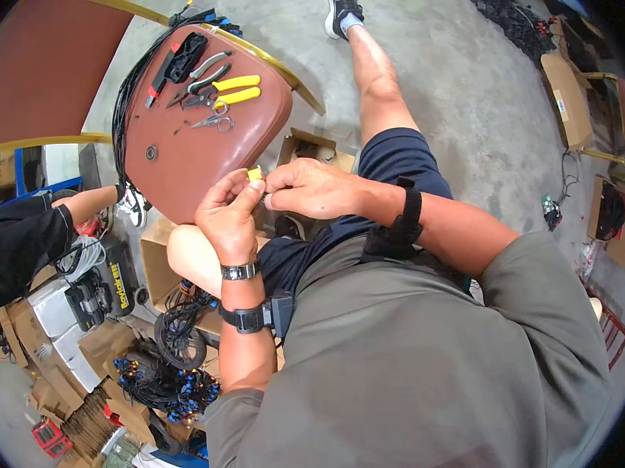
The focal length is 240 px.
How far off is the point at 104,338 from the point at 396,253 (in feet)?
6.349

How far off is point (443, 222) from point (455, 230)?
0.058ft

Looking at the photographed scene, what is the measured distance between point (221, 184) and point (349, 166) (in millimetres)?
479

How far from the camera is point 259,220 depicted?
94.7cm

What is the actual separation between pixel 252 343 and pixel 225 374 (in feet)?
0.269

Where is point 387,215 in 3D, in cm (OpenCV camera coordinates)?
(8.7, -2.1, 26.7)

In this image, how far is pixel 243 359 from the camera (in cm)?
29.9

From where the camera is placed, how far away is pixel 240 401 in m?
0.252

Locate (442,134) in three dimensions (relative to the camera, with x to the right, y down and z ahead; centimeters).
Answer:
(47.7, -36.0, 72.6)

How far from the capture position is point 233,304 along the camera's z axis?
299mm

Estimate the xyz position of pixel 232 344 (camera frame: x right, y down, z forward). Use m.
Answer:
(-0.113, 0.158, 0.304)

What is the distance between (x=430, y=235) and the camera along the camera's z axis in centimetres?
26.1

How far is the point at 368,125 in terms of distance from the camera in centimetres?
48.5

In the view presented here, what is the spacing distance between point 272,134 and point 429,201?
0.280 metres

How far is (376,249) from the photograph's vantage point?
0.328m

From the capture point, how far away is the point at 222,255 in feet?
0.942

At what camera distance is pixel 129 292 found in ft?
3.592
